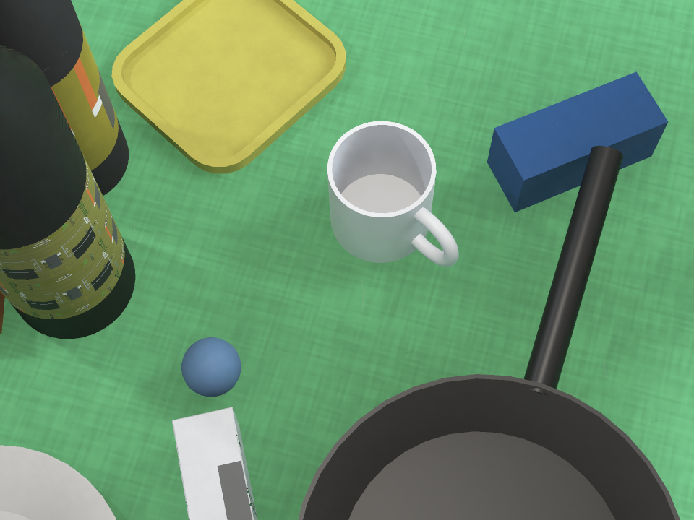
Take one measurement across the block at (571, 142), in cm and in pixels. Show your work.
True size ≈ 12.5 cm
Endpoints: (493, 174), (659, 107)
Size in pixels = √((659 - 493)² + (174 - 107)²) = 179 px
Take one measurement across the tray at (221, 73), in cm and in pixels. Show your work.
True size ≈ 15.2 cm
Endpoints: (157, 131), (299, 5)
Size in pixels = √((299 - 157)² + (131 - 5)²) = 190 px
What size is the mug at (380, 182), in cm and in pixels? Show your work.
True size ≈ 10.1 cm
Endpoints: (365, 124), (400, 259)
Size in pixels = √((400 - 365)² + (259 - 124)²) = 139 px
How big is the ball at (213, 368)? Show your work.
True size ≈ 3.9 cm
Endpoints: (184, 353), (237, 380)
Size in pixels = √((237 - 184)² + (380 - 353)²) = 59 px
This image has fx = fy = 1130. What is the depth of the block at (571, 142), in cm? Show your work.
Distance = focal length · true size / size in pixels = 1130 · 12.5 / 179 = 78.9 cm
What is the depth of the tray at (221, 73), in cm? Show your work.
Distance = focal length · true size / size in pixels = 1130 · 15.2 / 190 = 90.4 cm
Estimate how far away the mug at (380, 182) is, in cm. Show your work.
Distance = focal length · true size / size in pixels = 1130 · 10.1 / 139 = 82.1 cm
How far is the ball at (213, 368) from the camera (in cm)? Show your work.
Distance = focal length · true size / size in pixels = 1130 · 3.9 / 59 = 74.7 cm
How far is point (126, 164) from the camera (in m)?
0.839
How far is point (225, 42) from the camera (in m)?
0.881
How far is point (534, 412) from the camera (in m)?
0.737
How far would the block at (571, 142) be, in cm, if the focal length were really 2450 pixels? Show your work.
Distance = focal length · true size / size in pixels = 2450 · 12.5 / 179 = 171.1 cm
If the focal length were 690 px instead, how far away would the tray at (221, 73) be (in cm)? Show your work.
Distance = focal length · true size / size in pixels = 690 · 15.2 / 190 = 55.2 cm
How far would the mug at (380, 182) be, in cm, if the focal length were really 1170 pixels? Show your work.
Distance = focal length · true size / size in pixels = 1170 · 10.1 / 139 = 85.0 cm
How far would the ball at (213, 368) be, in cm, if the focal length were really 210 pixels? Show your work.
Distance = focal length · true size / size in pixels = 210 · 3.9 / 59 = 13.9 cm
